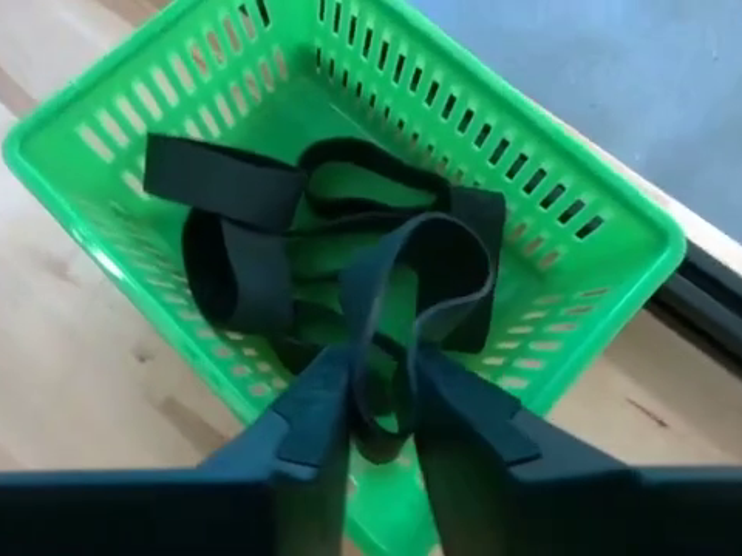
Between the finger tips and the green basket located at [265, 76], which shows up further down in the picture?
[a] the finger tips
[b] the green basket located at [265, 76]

a

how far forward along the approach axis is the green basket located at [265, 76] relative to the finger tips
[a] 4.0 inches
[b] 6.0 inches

a

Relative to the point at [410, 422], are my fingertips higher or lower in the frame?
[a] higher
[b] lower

a

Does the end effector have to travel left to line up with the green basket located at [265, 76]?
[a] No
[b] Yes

b

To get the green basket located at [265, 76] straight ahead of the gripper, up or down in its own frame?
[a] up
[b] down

a

